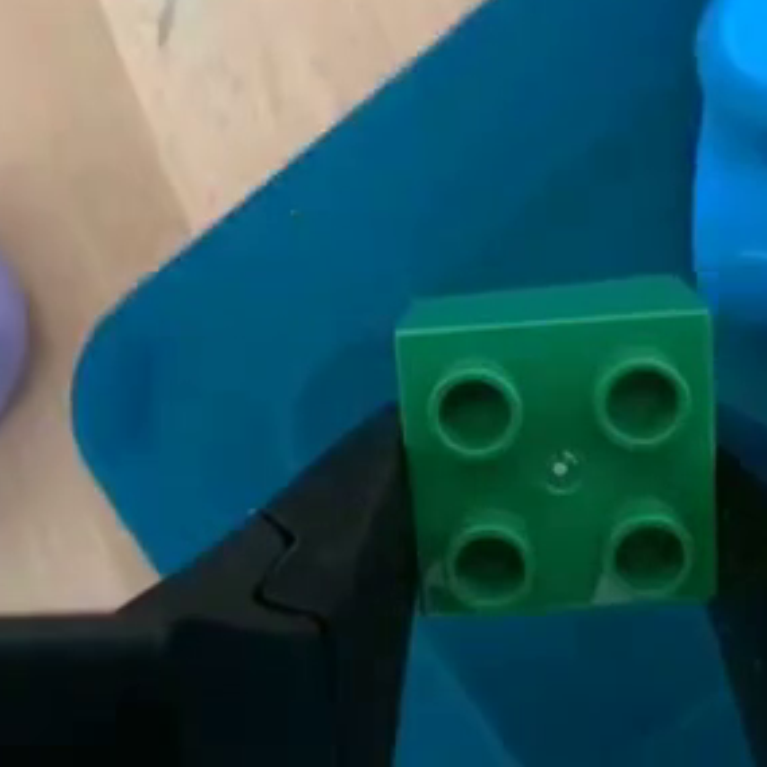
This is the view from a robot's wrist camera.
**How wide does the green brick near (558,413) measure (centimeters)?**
3.2

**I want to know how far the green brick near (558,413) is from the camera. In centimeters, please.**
8.9

